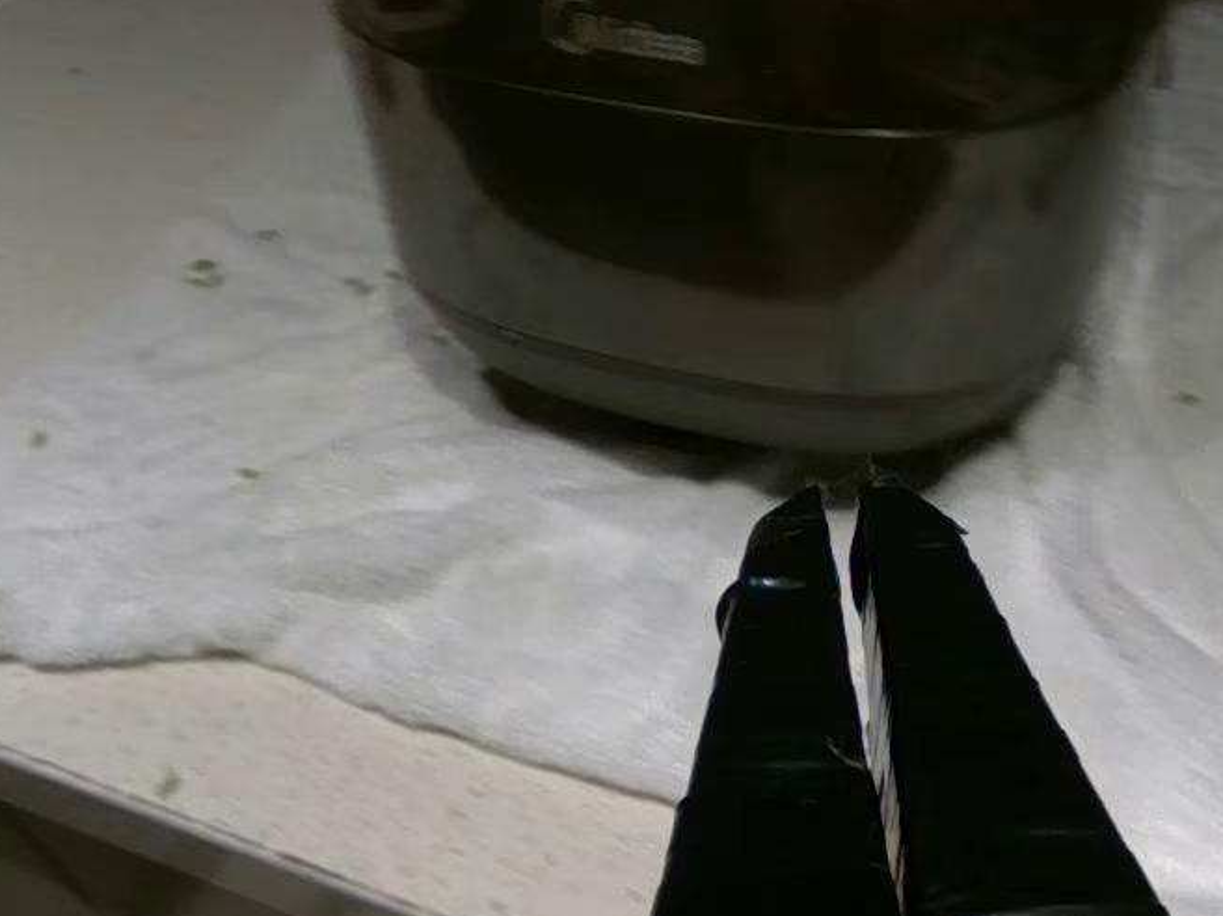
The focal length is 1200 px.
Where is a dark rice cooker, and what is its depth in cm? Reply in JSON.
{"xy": [762, 146], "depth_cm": 30.9}
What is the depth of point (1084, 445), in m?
0.420
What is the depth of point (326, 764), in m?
0.369
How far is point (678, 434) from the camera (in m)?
0.440
